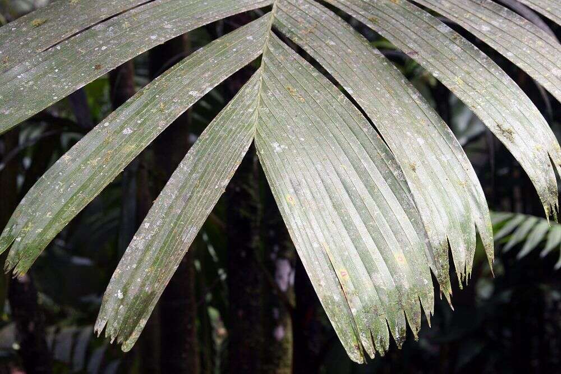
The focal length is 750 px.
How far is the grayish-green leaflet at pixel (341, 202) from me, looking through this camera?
Looks like 783 millimetres.
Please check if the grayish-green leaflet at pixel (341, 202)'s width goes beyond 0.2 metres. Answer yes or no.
No
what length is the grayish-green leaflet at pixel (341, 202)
My estimate is 350 millimetres.
